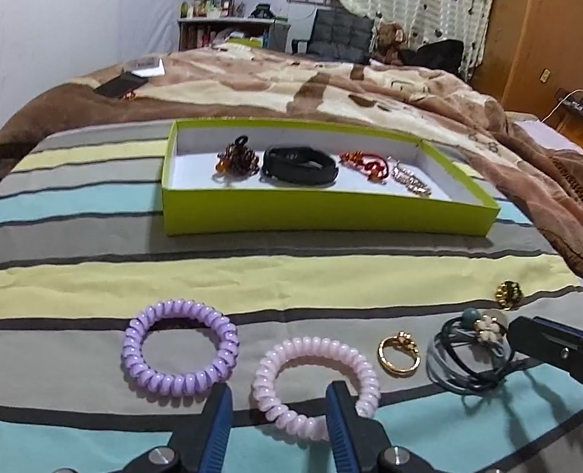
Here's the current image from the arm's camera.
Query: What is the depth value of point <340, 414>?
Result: ~9.2 centimeters
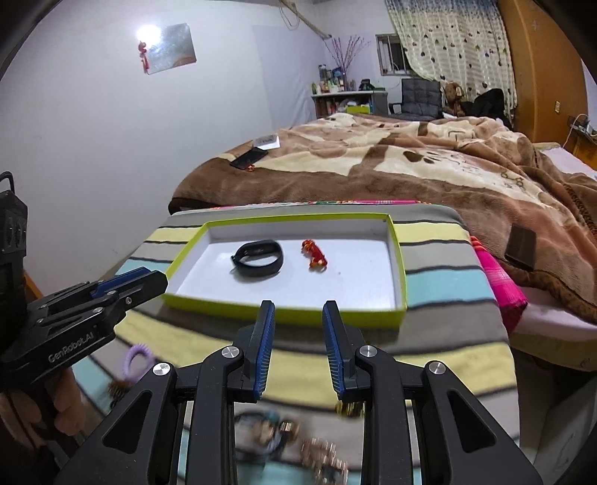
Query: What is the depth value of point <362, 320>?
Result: ~18.7 centimeters
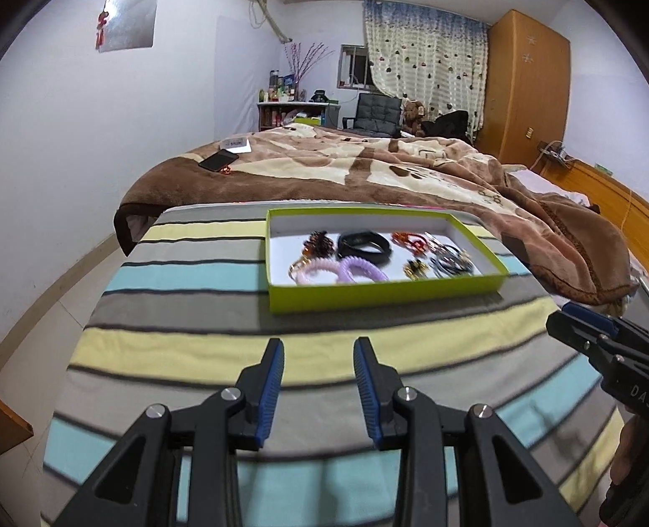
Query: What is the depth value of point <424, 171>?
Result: ~95.7 centimeters
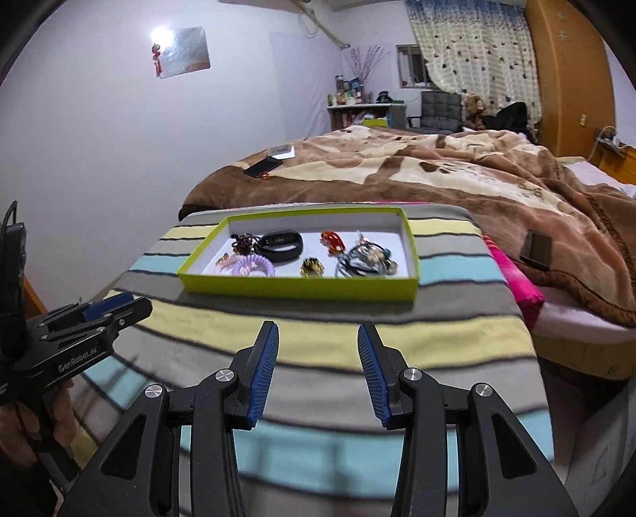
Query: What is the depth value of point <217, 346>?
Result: ~21.3 centimeters
